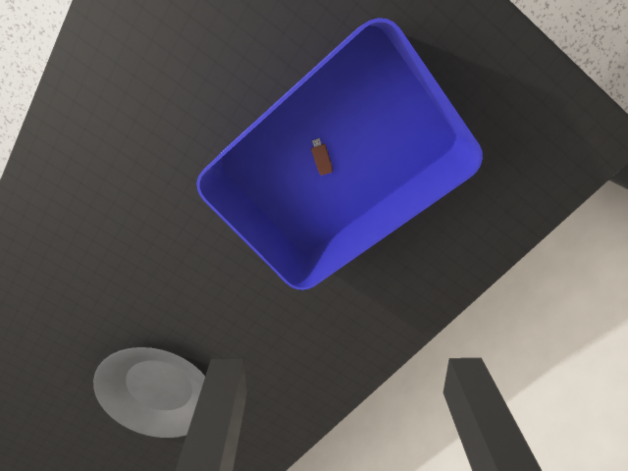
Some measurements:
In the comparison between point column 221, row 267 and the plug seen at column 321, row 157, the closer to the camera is the plug seen at column 321, row 157.
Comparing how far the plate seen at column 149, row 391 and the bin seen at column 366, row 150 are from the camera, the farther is the plate.
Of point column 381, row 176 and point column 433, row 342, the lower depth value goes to point column 381, row 176.
